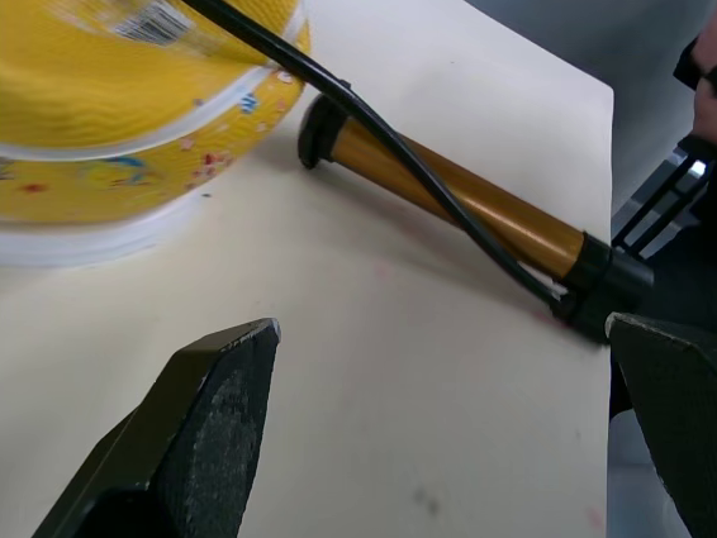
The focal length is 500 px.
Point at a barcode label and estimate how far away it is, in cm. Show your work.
Pixel: (158, 24)
Opposite edges: (141, 10), (163, 44)
Span in pixels = √((163 − 141)² + (44 − 10)²) = 40 px
Real span ≈ 1.2 cm
Depth = focal length × real span / span in pixels = 500 × 1.2 / 40 = 15.0 cm
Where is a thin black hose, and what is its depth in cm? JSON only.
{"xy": [371, 119], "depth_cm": 18.4}
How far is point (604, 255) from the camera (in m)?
0.238
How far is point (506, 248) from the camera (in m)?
0.242
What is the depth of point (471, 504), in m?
0.168
